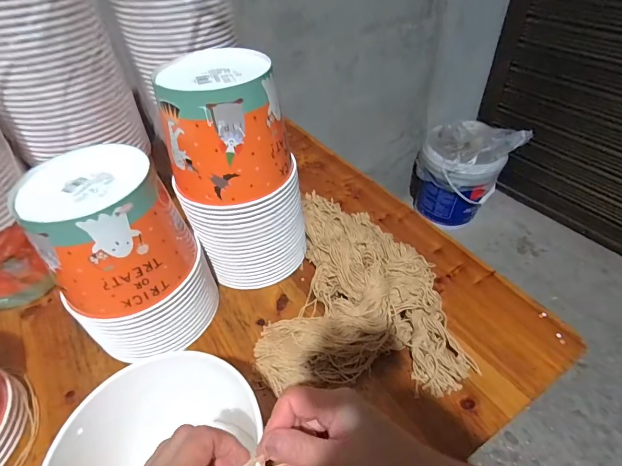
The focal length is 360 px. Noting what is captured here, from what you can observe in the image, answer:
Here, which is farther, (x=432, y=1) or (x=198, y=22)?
(x=432, y=1)

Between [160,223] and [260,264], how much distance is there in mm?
183

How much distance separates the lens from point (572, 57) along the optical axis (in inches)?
52.12

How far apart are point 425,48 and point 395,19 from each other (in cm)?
19.9

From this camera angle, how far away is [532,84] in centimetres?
147.8

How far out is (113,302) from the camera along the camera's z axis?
38.9 centimetres

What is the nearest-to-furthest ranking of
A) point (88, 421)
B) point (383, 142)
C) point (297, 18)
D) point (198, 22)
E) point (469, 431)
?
point (88, 421) → point (469, 431) → point (198, 22) → point (297, 18) → point (383, 142)

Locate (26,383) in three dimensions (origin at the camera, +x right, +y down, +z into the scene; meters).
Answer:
(-0.355, 0.189, 0.458)

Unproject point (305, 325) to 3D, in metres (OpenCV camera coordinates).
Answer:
(-0.008, 0.120, 0.470)

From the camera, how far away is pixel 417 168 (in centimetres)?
148.9

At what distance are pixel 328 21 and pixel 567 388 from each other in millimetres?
1284

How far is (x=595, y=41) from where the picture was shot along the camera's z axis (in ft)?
4.039

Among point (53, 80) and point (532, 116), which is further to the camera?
point (532, 116)

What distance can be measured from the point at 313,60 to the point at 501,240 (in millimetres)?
1105

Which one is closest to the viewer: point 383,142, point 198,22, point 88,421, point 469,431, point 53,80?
point 88,421

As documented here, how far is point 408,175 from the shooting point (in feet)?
5.265

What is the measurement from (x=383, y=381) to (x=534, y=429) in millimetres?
852

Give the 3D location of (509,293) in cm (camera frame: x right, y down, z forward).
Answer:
(28.3, 8.6, 51.2)

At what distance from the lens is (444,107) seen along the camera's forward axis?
1482mm

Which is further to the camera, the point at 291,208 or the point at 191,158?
the point at 291,208

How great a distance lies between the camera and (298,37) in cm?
100.1

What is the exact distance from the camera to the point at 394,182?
1.572 metres

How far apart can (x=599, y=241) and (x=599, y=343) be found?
0.488m
